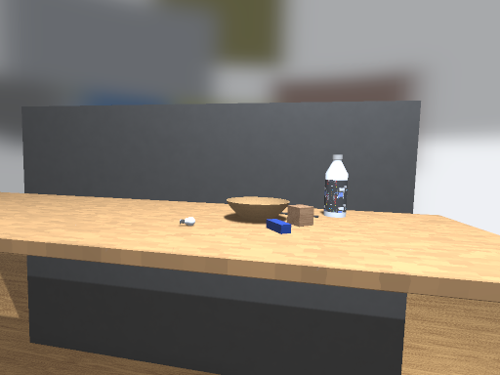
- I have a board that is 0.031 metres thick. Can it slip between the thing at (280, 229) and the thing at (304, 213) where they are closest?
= Yes
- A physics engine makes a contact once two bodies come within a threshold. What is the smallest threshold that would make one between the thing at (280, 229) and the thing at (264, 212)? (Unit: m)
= 0.034
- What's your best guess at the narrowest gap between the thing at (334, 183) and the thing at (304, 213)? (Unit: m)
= 0.136
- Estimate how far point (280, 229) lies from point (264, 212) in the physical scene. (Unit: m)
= 0.106
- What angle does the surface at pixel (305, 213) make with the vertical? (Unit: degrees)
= 1
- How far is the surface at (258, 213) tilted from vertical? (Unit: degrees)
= 44
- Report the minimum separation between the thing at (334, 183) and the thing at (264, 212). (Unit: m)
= 0.137
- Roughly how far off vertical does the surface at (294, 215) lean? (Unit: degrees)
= 0
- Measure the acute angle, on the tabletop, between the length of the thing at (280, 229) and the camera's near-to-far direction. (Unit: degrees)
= 26
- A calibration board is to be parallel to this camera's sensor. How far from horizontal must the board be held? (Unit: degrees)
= 86
